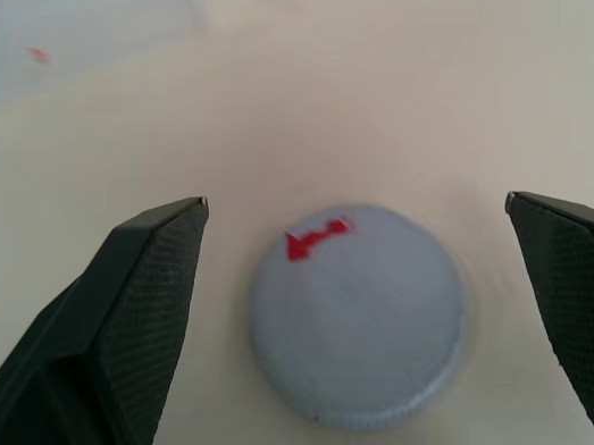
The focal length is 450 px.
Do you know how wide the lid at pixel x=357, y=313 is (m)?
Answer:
0.049 meters
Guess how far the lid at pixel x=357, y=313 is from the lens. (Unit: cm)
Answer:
10.0 centimeters
